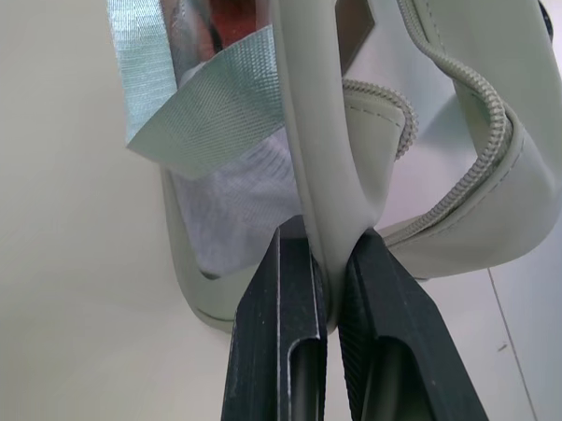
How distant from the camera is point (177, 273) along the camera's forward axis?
18.8 cm

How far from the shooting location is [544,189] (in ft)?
0.295

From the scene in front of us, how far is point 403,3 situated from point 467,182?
6.0 centimetres

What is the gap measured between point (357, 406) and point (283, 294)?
0.086 ft

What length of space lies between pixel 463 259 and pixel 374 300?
0.052m

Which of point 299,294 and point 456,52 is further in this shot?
point 456,52

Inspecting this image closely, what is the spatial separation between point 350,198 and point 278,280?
0.068 ft

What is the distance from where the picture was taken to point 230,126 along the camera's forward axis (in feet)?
0.354

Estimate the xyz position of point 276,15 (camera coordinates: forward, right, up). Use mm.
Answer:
(66, -1, 35)

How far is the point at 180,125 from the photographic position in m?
0.110

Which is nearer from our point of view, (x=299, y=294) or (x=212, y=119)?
(x=299, y=294)

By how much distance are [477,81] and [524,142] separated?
0.058 ft

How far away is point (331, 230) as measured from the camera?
0.068 meters

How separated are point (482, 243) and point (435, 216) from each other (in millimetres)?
17

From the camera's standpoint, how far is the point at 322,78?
0.067 metres

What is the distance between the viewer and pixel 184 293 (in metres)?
0.187

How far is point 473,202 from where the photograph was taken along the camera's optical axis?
0.287 ft

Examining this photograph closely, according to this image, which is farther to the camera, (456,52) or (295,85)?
(456,52)

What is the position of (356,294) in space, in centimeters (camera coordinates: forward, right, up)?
(6.4, 1.3, -1.4)

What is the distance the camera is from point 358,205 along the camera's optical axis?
7.2 cm

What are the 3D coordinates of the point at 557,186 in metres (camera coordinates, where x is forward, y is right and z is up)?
(0.094, 0.072, 0.006)
